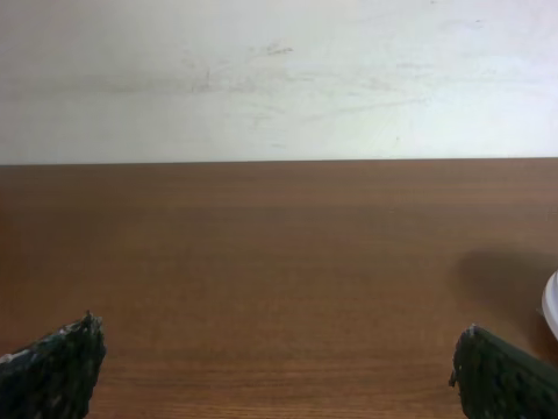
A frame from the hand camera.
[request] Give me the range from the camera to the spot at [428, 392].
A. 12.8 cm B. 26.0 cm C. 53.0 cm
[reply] B
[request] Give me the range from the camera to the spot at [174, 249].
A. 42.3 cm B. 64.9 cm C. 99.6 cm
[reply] A
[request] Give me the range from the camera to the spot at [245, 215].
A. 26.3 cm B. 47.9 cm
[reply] B
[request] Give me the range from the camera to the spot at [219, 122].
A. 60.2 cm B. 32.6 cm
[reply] A
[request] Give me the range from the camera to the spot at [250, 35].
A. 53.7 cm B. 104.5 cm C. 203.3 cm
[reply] A
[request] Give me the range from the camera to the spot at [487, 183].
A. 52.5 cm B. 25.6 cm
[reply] A
